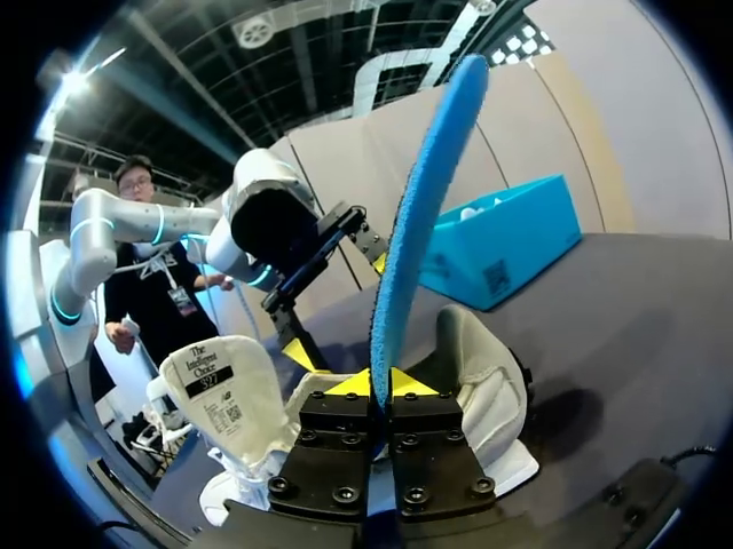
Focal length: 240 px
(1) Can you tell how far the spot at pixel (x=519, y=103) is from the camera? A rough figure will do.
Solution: The distance between the lens and the spot at pixel (x=519, y=103) is 133 centimetres.
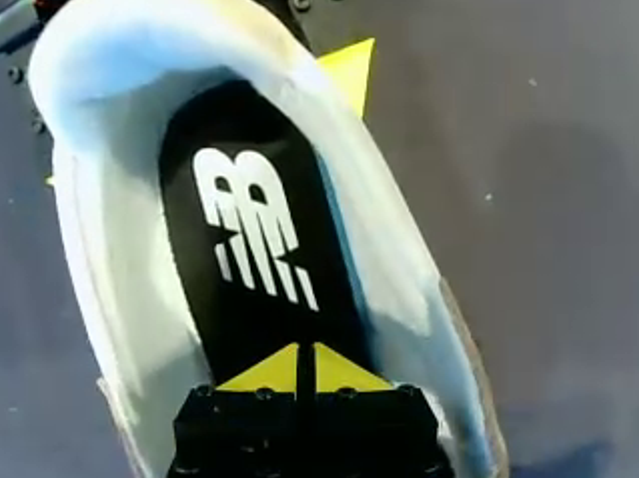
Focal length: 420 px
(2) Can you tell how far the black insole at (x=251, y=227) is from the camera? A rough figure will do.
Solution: The distance between the lens and the black insole at (x=251, y=227) is 12 centimetres.
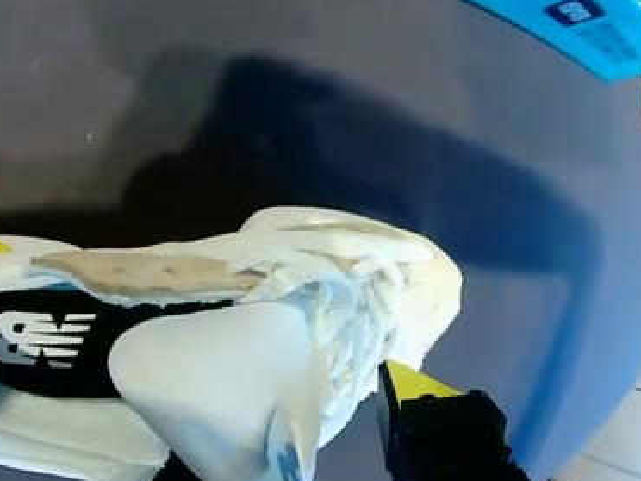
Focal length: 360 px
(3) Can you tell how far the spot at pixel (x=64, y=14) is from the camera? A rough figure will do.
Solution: The distance between the lens and the spot at pixel (x=64, y=14) is 14 centimetres.
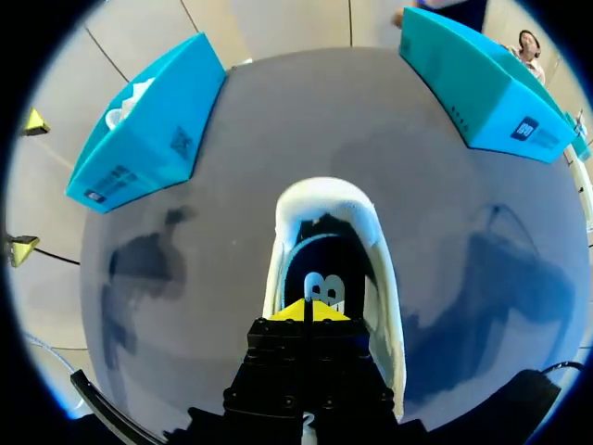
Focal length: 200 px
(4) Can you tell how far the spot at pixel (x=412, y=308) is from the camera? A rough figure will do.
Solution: The distance between the lens and the spot at pixel (x=412, y=308) is 16 centimetres.
